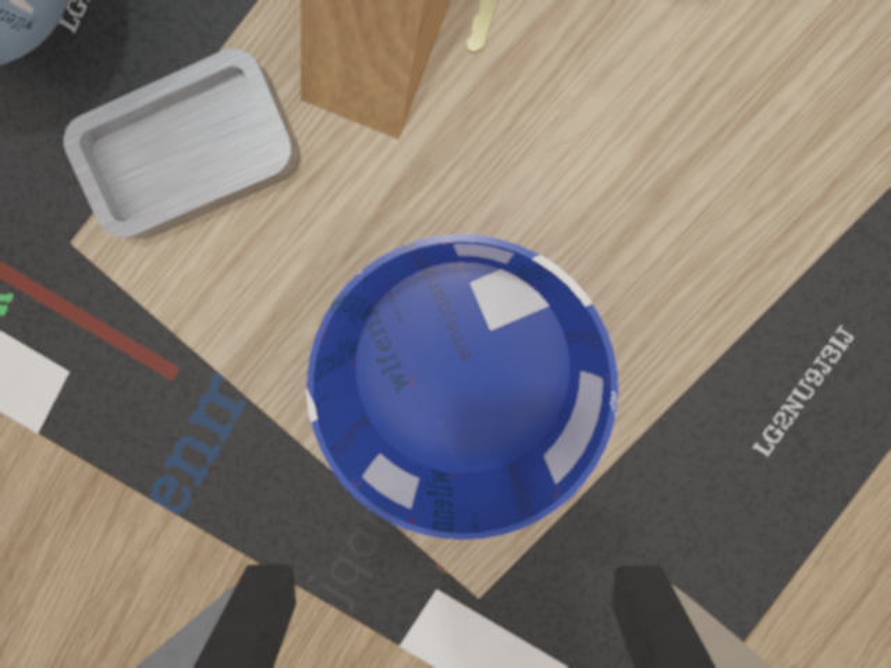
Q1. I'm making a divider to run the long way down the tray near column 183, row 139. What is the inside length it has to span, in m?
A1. roughly 0.08 m

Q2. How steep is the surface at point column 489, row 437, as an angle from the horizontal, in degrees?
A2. roughly 0 deg

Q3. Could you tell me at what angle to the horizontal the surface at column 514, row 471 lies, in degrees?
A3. roughly 73 deg

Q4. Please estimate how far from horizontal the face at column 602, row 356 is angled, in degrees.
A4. roughly 87 deg

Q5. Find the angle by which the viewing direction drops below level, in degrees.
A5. roughly 83 deg

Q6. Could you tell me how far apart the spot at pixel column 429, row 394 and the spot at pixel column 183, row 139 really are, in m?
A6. roughly 0.17 m

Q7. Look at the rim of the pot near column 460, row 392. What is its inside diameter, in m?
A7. roughly 0.12 m

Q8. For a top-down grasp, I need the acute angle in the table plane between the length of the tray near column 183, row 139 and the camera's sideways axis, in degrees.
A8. roughly 22 deg

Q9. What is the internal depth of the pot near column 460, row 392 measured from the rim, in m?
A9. roughly 0.05 m

